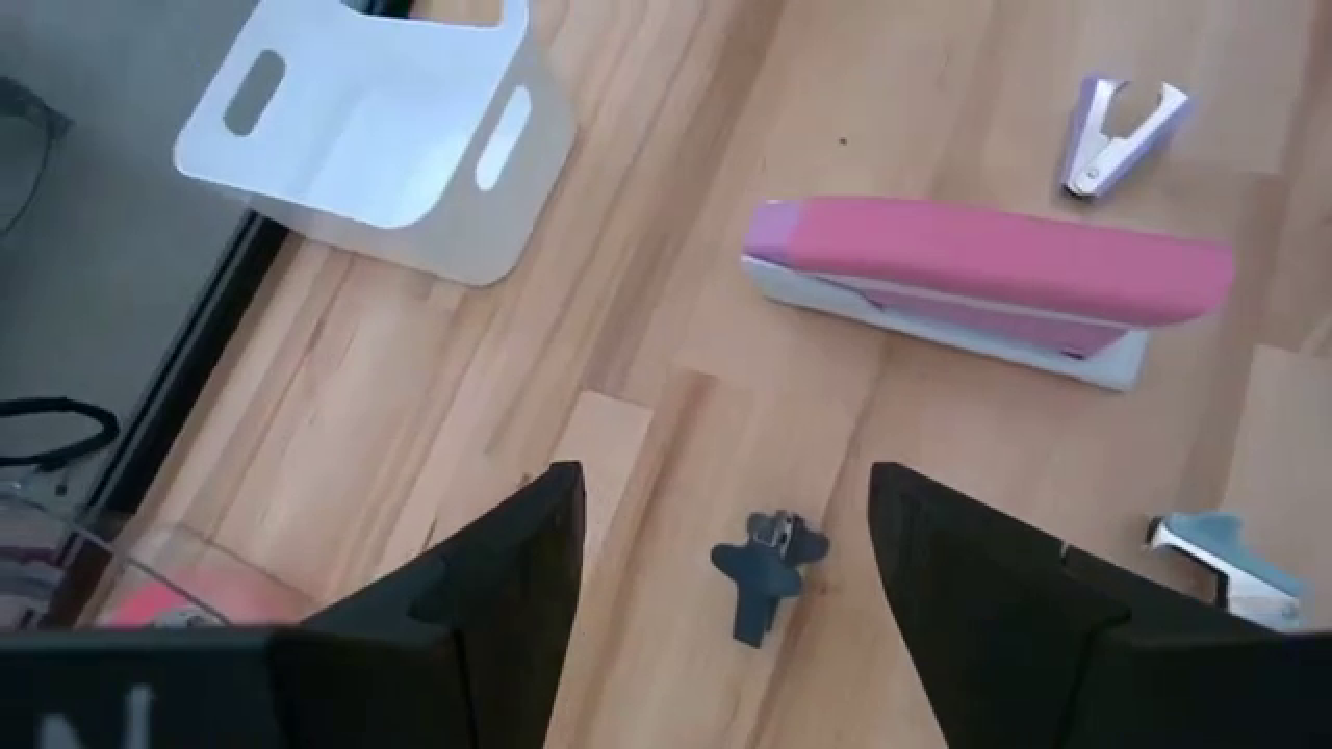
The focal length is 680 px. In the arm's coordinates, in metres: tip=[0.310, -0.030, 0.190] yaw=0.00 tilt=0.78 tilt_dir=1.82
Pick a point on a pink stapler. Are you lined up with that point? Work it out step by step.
Pink stapler: at (1029, 290)
Going straight down, the gripper lands at: (810, 604)
Gap right in the image ≈ 0.089 m
Gap up in the image ≈ 0.096 m
Image right, in the arm's axes = (cos(yaw), sin(yaw)) = (cos(0.00), sin(0.00)) = (1.000, 0.000)
Image up, in the arm's axes = (-sin(yaw), cos(yaw)) = (0.000, 1.000)
Move = gap right × image right + gap up × image up = 0.089 × (1.000, 0.000) + 0.096 × (0.000, 1.000) = (0.089, 0.096) m
Target = tip + move = (0.310, -0.030) + (0.089, 0.096) = (0.399, 0.066) m
Distance to move = √(0.089² + 0.096²) = 0.131 m
Lined up (within 0.02 m)? 0.131 ≥ 0.02, so no
